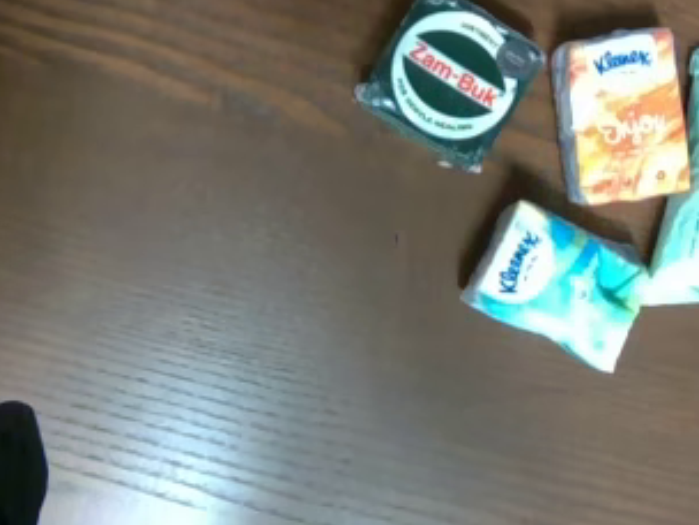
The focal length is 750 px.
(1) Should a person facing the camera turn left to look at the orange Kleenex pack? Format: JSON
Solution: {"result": "yes"}
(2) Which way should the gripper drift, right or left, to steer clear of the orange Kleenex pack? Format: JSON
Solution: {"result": "left"}
